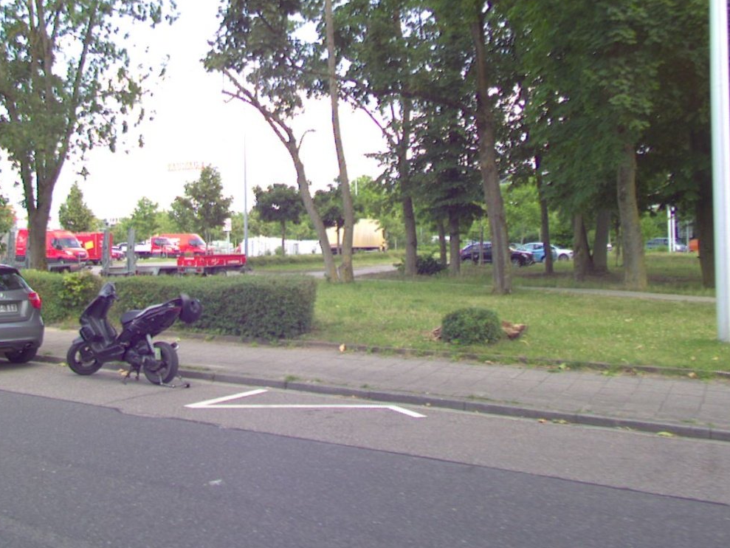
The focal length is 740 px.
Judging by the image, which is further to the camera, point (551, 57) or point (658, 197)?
point (658, 197)

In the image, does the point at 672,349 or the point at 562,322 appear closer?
the point at 672,349

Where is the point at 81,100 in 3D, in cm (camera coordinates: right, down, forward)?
(-909, -540, 2230)

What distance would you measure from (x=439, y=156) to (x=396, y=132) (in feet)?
5.93

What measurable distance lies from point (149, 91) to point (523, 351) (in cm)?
2152

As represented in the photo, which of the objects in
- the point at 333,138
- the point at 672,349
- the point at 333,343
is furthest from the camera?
the point at 333,138

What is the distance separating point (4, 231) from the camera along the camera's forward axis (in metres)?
19.5

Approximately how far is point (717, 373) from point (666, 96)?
8.62 meters

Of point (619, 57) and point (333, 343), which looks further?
point (619, 57)

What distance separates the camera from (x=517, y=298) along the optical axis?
1848 cm

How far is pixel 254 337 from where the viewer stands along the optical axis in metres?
11.1

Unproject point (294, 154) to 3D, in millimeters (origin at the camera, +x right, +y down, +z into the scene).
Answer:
(-2340, -3851, 24386)

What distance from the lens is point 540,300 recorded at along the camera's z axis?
689 inches

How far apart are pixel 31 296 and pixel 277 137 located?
51.9 feet

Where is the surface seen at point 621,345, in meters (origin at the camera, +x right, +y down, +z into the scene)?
(3.18, 0.86, 10.25)

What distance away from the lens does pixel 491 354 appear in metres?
9.68

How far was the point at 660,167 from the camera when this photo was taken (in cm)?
2096

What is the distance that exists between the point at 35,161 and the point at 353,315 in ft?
41.0

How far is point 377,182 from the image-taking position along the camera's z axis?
93.9ft

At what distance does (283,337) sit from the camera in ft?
36.2

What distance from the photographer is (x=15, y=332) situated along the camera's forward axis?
29.5 feet

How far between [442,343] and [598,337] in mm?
2200

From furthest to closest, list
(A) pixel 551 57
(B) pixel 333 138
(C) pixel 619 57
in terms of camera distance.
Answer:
(B) pixel 333 138 > (A) pixel 551 57 > (C) pixel 619 57
